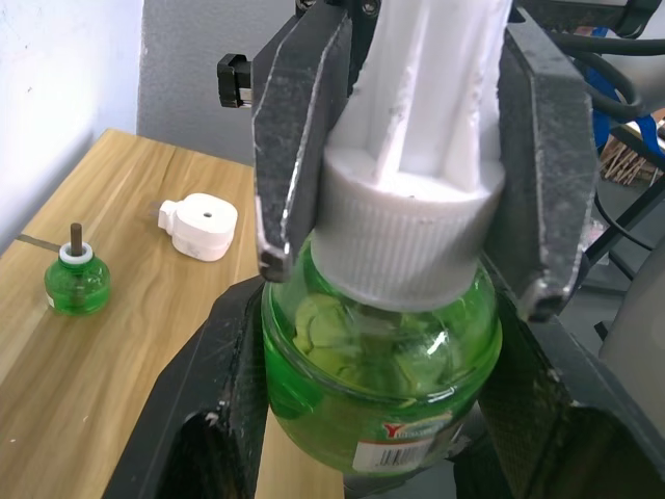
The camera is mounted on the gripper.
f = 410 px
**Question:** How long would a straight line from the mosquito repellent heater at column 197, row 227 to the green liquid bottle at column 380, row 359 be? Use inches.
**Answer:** roughly 13.5 inches

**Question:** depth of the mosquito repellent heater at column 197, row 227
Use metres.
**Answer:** roughly 0.378 metres

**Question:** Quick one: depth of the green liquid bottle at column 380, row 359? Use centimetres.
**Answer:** roughly 6.2 centimetres

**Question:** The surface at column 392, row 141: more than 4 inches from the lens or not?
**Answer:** no

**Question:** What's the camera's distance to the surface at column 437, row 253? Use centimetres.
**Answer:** roughly 5.4 centimetres

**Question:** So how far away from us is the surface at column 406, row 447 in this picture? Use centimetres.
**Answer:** roughly 6.9 centimetres

